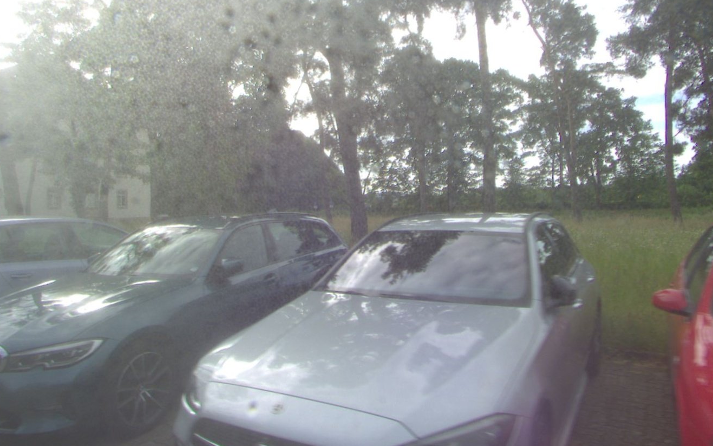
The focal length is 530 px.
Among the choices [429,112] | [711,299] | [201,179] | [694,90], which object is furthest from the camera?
[694,90]

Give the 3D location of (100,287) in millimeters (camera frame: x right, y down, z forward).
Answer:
(-1984, 480, 4021)

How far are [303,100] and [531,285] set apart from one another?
7.32 meters

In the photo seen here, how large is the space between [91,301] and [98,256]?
163cm

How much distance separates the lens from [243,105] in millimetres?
24028

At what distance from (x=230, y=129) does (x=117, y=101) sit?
17.3ft

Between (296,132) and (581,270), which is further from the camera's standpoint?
(296,132)

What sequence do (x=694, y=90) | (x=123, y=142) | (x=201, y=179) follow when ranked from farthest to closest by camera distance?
1. (x=694, y=90)
2. (x=123, y=142)
3. (x=201, y=179)

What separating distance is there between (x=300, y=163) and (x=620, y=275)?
18.6ft

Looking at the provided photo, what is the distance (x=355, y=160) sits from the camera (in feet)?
39.3

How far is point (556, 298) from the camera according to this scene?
324cm

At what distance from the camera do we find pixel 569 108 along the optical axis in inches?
1862

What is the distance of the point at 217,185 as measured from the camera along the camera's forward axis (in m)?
24.3

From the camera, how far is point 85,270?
5.03m

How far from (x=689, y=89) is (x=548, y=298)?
5113cm

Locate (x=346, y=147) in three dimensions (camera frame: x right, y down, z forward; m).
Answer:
(-0.26, -1.71, 12.44)

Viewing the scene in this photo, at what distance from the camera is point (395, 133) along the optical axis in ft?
185

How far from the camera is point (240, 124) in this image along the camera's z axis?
2292 centimetres

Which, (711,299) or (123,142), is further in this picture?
(123,142)

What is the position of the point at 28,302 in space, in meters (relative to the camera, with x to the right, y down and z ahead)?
(-2.42, 0.56, 3.81)

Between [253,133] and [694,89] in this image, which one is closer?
[253,133]

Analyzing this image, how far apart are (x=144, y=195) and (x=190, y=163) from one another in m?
42.5

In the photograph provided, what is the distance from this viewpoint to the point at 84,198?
31611 mm
